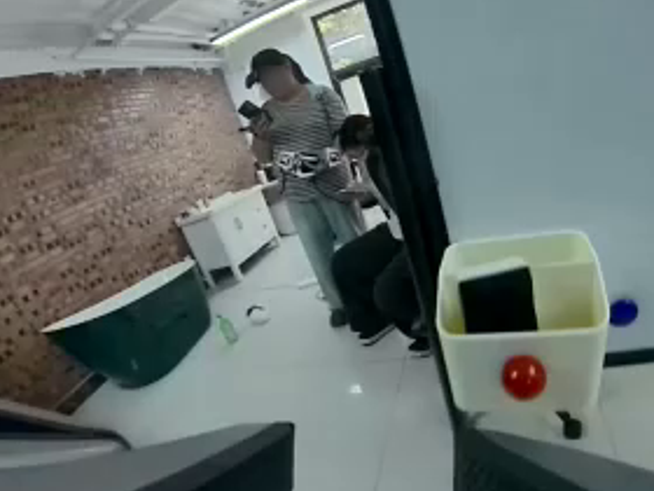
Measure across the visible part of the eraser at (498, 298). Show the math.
True size ≈ 5.6 cm
Edges: (461, 301), (533, 296)
Apparent size = √((533 - 461)² + (301 - 296)²) = 72 px
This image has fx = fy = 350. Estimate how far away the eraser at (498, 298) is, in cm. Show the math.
Distance from the camera = focal length × true size / apparent size = 350 × 5.6 / 72 = 27.2 cm
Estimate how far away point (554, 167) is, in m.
0.248
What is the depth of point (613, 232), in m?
0.252
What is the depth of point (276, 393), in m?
1.680
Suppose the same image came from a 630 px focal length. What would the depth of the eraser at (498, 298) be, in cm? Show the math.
Distance from the camera = focal length × true size / apparent size = 630 × 5.6 / 72 = 49.0 cm
